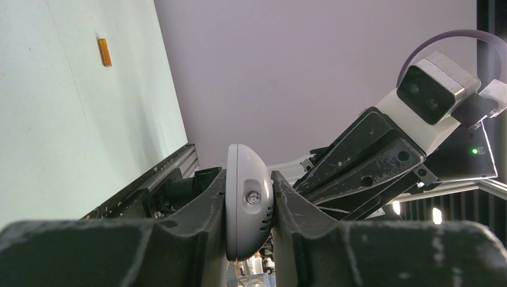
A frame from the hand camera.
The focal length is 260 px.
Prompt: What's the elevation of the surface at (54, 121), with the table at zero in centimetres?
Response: 0.0 cm.

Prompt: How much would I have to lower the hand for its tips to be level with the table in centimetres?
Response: 21.5 cm.

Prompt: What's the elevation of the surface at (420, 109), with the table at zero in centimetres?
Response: 35.2 cm.

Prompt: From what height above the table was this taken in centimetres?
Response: 22.5 cm.

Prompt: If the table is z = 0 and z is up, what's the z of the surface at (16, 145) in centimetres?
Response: 0.0 cm.

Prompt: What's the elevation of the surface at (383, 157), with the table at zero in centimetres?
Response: 31.6 cm.

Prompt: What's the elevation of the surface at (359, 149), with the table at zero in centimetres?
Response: 30.1 cm.

